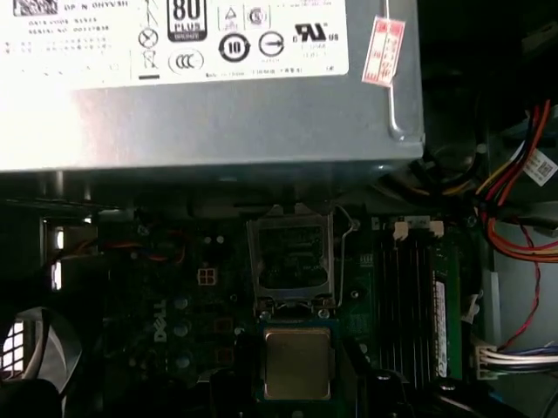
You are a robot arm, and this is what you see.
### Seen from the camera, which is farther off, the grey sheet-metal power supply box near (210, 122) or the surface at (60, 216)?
The surface at (60, 216)

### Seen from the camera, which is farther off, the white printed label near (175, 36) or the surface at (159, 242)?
The surface at (159, 242)

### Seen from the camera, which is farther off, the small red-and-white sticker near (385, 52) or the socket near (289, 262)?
The socket

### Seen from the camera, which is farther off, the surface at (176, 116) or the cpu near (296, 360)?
The cpu near (296, 360)

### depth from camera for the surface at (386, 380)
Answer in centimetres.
Roughly 10.4 centimetres

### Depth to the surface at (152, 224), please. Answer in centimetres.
Roughly 21.6 centimetres

